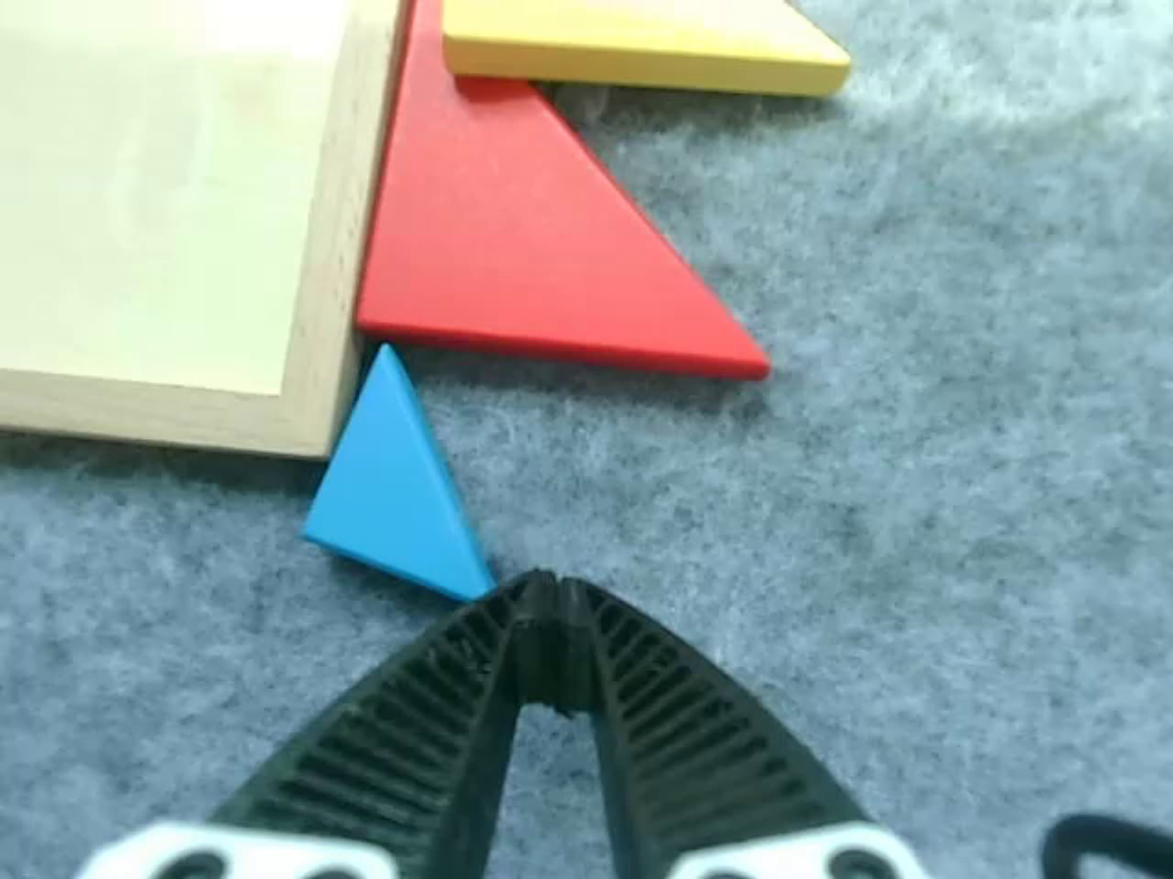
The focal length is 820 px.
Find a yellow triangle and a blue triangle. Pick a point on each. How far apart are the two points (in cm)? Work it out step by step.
Yellow triangle: at (759, 46), depth ≈ 13.8 cm
Blue triangle: at (385, 511), depth ≈ 13.1 cm
Difference across the image ≈ 9.8 cm
Depth difference = 13.8 - 13.1 = 0.7 cm
Total distance = √(difference across the image² + depth difference²) = √(9.8² + 0.7²) = 9.8 cm
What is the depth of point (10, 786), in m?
0.135
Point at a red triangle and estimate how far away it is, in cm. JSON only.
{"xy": [510, 248], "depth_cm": 13.6}
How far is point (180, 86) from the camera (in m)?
0.145
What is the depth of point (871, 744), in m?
0.131
